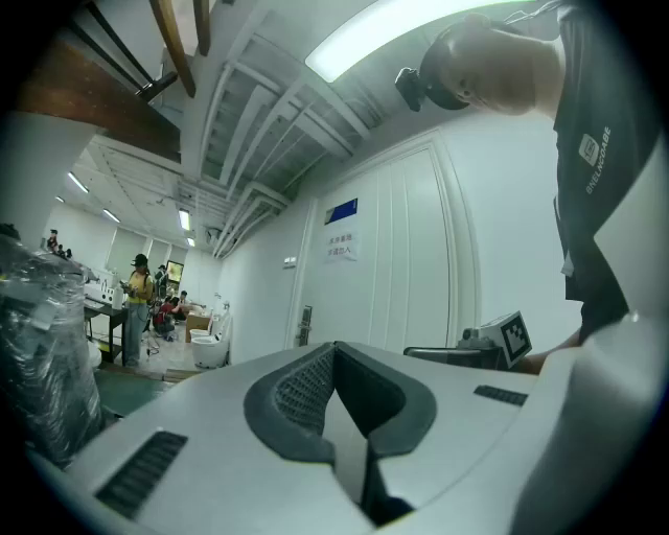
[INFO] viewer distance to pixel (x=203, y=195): 2.030 m.
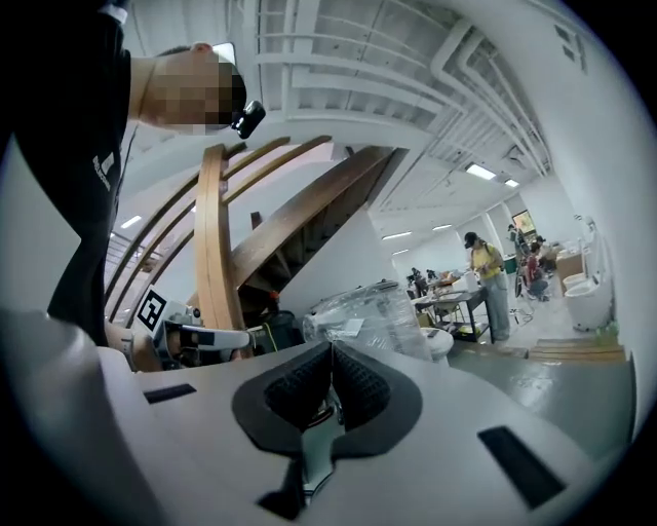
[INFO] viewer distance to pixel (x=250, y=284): 1.020 m.
